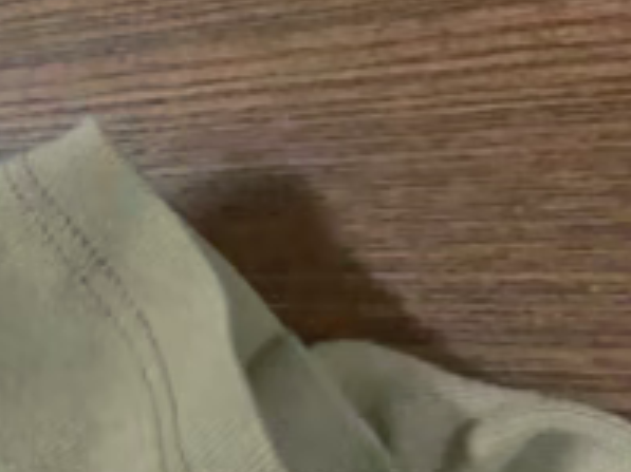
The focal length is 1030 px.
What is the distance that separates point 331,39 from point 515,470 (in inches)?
2.37

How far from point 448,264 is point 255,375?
3.0 centimetres

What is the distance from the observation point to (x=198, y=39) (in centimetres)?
14.7

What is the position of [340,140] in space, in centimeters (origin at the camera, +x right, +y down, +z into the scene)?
(0.3, -1.3, 13.6)

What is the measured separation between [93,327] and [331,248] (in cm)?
3.6

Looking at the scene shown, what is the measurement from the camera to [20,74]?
15.4 cm

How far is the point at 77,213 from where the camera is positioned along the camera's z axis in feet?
0.37

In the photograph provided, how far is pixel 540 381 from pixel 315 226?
33 millimetres

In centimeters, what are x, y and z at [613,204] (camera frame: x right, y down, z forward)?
(3.4, -0.4, 12.4)

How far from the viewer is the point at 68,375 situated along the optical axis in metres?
0.11

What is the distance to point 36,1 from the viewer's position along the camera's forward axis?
15.7cm

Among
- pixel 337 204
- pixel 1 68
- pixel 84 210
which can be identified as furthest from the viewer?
pixel 1 68

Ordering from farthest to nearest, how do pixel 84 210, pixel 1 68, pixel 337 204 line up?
pixel 1 68, pixel 337 204, pixel 84 210

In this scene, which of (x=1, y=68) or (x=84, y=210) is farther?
(x=1, y=68)

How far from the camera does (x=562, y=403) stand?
11.9 cm

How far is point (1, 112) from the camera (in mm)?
153

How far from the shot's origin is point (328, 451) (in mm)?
114

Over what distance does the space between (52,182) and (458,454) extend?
54 mm

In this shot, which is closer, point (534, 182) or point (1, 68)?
point (534, 182)

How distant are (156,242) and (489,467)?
1.71 inches

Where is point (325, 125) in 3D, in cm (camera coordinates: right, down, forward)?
(0.1, -1.5, 13.7)

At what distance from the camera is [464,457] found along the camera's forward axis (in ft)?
0.39
